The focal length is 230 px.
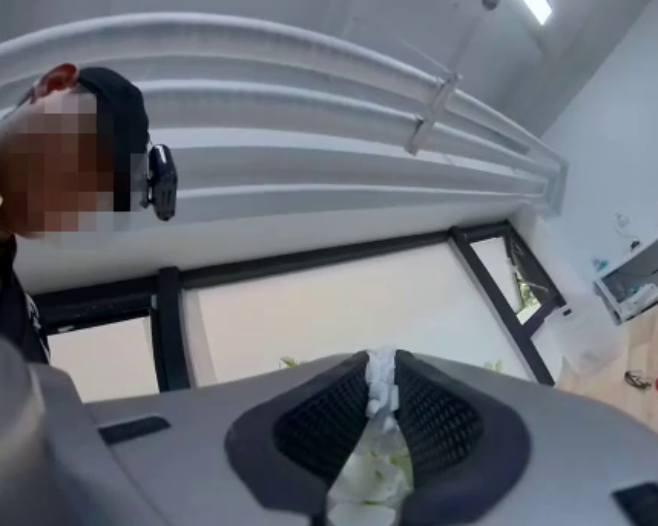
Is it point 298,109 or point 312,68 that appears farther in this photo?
point 298,109

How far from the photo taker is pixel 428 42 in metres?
1.32

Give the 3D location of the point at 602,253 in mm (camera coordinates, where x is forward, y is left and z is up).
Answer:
(1341, -2731, 2)

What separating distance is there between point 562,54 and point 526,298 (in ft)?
9.57

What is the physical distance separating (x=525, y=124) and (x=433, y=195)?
7.655 feet

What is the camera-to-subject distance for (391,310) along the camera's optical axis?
3.714 feet

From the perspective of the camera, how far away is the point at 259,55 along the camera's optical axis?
515 mm

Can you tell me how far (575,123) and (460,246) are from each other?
218.6 cm

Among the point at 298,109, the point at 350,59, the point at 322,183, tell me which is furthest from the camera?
the point at 322,183

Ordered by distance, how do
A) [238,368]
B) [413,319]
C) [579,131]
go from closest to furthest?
1. [238,368]
2. [413,319]
3. [579,131]

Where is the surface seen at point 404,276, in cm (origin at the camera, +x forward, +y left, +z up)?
(125.5, -41.8, -8.4)

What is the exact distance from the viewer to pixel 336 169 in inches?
39.84

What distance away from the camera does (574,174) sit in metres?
1.48

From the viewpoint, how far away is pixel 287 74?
620mm

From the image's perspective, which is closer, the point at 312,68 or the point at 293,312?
the point at 312,68

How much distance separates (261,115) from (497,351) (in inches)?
64.44

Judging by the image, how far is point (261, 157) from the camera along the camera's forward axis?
2.794ft

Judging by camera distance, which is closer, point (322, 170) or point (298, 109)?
point (298, 109)

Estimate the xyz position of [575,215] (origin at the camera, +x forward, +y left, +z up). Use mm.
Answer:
(1567, -2624, 456)

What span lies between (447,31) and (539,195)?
2051mm

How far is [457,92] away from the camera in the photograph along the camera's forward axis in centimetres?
74.5

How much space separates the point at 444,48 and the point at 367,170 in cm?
169.3

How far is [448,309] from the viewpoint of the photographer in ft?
3.94
